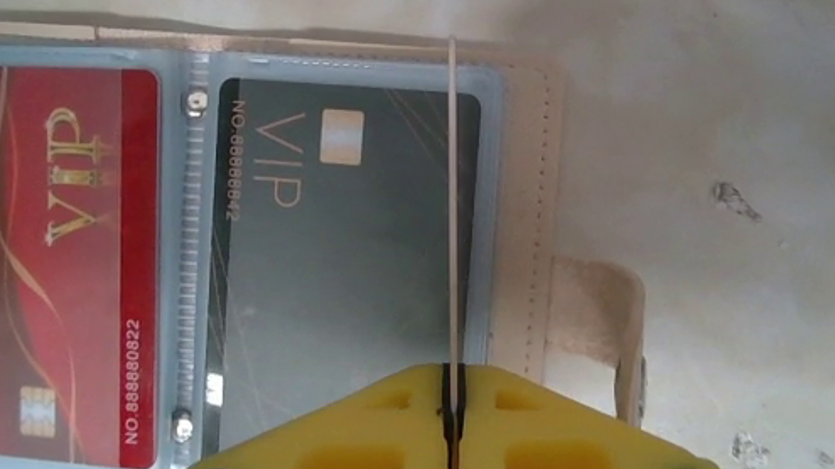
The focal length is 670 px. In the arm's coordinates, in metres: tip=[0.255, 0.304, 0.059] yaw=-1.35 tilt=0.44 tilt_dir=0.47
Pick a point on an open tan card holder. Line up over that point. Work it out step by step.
Open tan card holder: at (538, 179)
Going straight down, the gripper lands at: (480, 312)
Offset right in the picture: about 0.012 m
Offset up in the picture: about 0.028 m
Picture right, in the arm's axes = (cos(yaw), sin(yaw)) = (cos(-1.35), sin(-1.35)) = (0.219, -0.976)
Picture up, in the arm's axes = (-sin(yaw), cos(yaw)) = (0.976, 0.219)
Move = offset right * picture right + offset up * picture up = 0.012 * (0.219, -0.976) + 0.028 * (0.976, 0.219) = (0.030, -0.006) m
Target = tip + move = (0.255, 0.304) + (0.030, -0.006) = (0.285, 0.298) m
Length of the move = sqrt(0.030^2 + (-0.006)^2) = 0.031 m
Lined up already (within 0.02 m)? 0.031 >= 0.02, so no
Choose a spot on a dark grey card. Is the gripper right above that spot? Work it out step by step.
Dark grey card: at (333, 245)
Going straight down, the gripper lands at: (480, 312)
Offset right in the picture: about -0.030 m
Offset up in the picture: about 0.014 m
Picture right, in the arm's axes = (cos(yaw), sin(yaw)) = (cos(-1.35), sin(-1.35)) = (0.219, -0.976)
Picture up, in the arm's axes = (-sin(yaw), cos(yaw)) = (0.976, 0.219)
Move = offset right * picture right + offset up * picture up = -0.030 * (0.219, -0.976) + 0.014 * (0.976, 0.219) = (0.007, 0.032) m
Target = tip + move = (0.255, 0.304) + (0.007, 0.032) = (0.262, 0.336) m
Length of the move = sqrt(0.007^2 + 0.032^2) = 0.033 m
Lined up (within 0.02 m)? 0.033 >= 0.02, so no
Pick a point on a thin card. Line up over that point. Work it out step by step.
Thin card: at (452, 194)
Going straight down, the gripper lands at: (480, 312)
Offset right in the picture: about -0.006 m
Offset up in the picture: about 0.025 m
Picture right, in the arm's axes = (cos(yaw), sin(yaw)) = (cos(-1.35), sin(-1.35)) = (0.219, -0.976)
Picture up, in the arm's axes = (-sin(yaw), cos(yaw)) = (0.976, 0.219)
Move = offset right * picture right + offset up * picture up = -0.006 * (0.219, -0.976) + 0.025 * (0.976, 0.219) = (0.023, 0.011) m
Target = tip + move = (0.255, 0.304) + (0.023, 0.011) = (0.278, 0.315) m
Length of the move = sqrt(0.023^2 + 0.011^2) = 0.025 m
Lined up already (within 0.02 m)? 0.025 >= 0.02, so no
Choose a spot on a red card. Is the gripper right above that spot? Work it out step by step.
Red card: at (41, 245)
Going straight down, the gripper lands at: (480, 312)
Offset right in the picture: about -0.094 m
Offset up in the picture: about 0.013 m
Picture right, in the arm's axes = (cos(yaw), sin(yaw)) = (cos(-1.35), sin(-1.35)) = (0.219, -0.976)
Picture up, in the arm's axes = (-sin(yaw), cos(yaw)) = (0.976, 0.219)
Move = offset right * picture right + offset up * picture up = -0.094 * (0.219, -0.976) + 0.013 * (0.976, 0.219) = (-0.008, 0.095) m
Target = tip + move = (0.255, 0.304) + (-0.008, 0.095) = (0.247, 0.399) m
Length of the move = sqrt((-0.008)^2 + 0.095^2) = 0.095 m
Lined up (within 0.02 m)? 0.095 >= 0.02, so no
